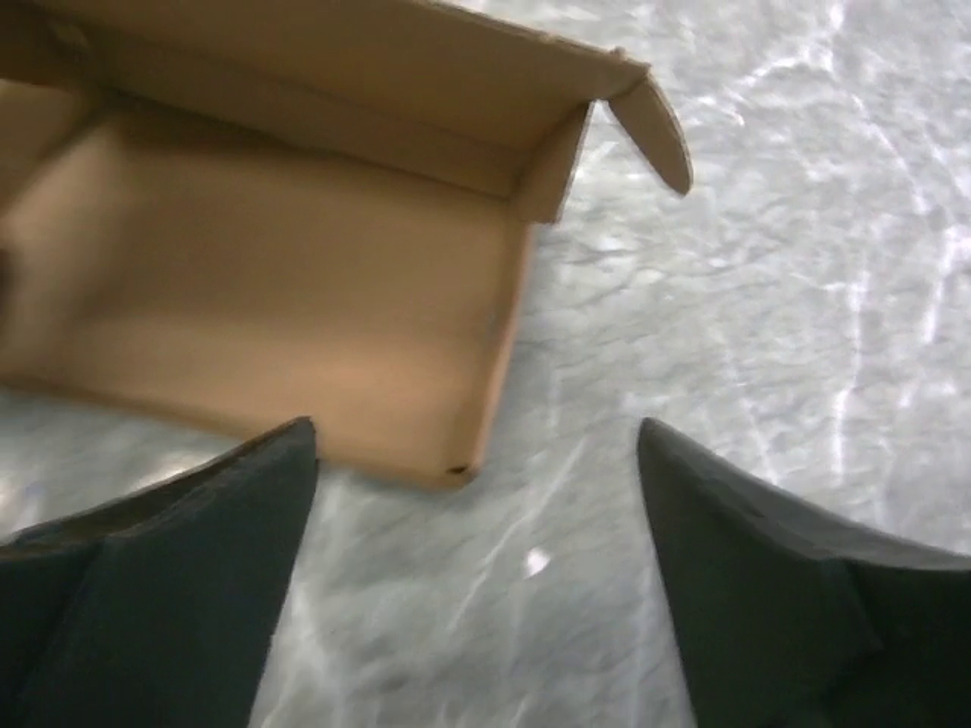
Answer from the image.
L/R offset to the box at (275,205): 0.091 meters to the left
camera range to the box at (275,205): 0.254 meters
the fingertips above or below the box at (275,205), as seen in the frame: below
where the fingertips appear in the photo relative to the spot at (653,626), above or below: above
